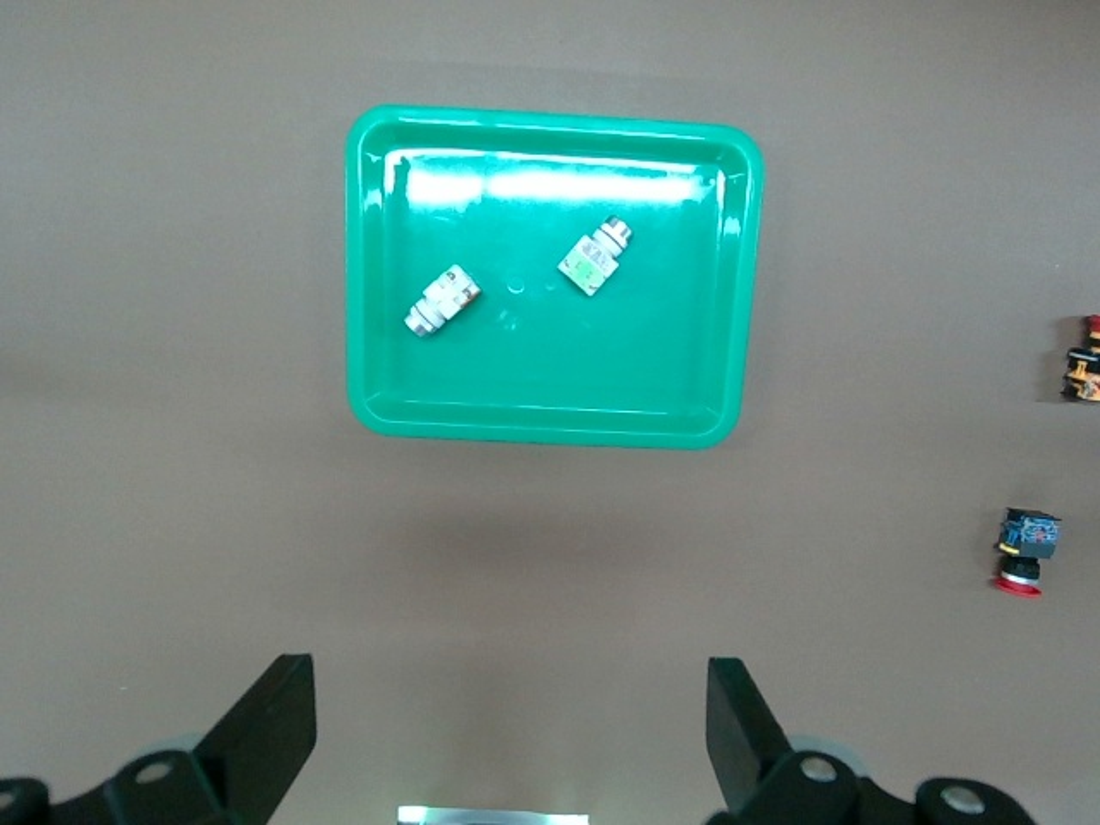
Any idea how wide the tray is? about 13.1 inches
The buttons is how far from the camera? about 21.4 inches
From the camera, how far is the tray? about 23.1 inches
